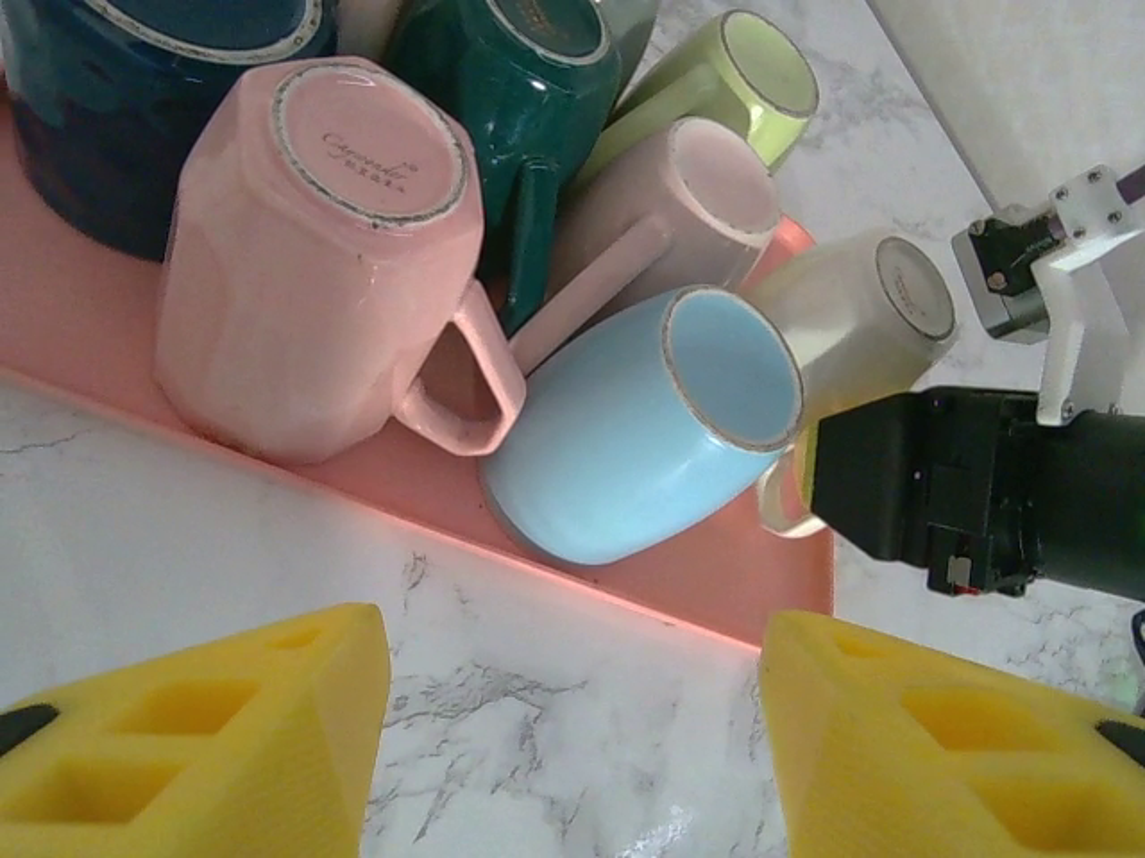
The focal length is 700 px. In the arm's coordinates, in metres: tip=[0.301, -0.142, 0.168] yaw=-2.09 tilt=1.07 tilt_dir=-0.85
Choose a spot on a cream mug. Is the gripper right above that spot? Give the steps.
Cream mug: pixel (859, 328)
Spot straight below the gripper: (326, 711)
Error right in the picture ≈ 0.148 m
Error up in the picture ≈ 0.133 m
Picture right, in the arm's axes = (cos(yaw), sin(yaw)) = (cos(-2.09), sin(-2.09)) = (-0.496, -0.868)
Picture up, in the arm's axes = (-sin(yaw), cos(yaw)) = (0.868, -0.496)
Move = error right × picture right + error up × picture up = 0.148 × (-0.496, -0.868) + 0.133 × (0.868, -0.496) = (0.042, -0.194) m
New position = tip + move = (0.301, -0.142) + (0.042, -0.194) = (0.343, -0.336) m
Distance to move = √(0.042² + (-0.194)²) = 0.198 m
Lined up (within 0.02 m)? 0.198 ≥ 0.02, so no
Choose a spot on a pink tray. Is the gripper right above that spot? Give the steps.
Pink tray: pixel (108, 304)
Spot straight below the gripper: (326, 711)
Error right in the picture ≈ -0.091 m
Error up in the picture ≈ 0.119 m
Picture right, in the arm's axes = (cos(yaw), sin(yaw)) = (cos(-2.09), sin(-2.09)) = (-0.496, -0.868)
Picture up, in the arm's axes = (-sin(yaw), cos(yaw)) = (0.868, -0.496)
Move = error right × picture right + error up × picture up = -0.091 × (-0.496, -0.868) + 0.119 × (0.868, -0.496) = (0.148, 0.020) m
New position = tip + move = (0.301, -0.142) + (0.148, 0.020) = (0.449, -0.122) m
Distance to move = √(0.148² + 0.020²) = 0.149 m
Lined up (within 0.02 m)? 0.149 ≥ 0.02, so no
